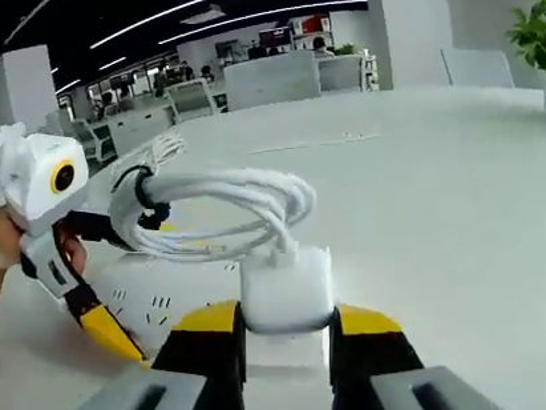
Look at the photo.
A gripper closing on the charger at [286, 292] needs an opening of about 4 cm.
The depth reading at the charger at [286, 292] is 10 cm.
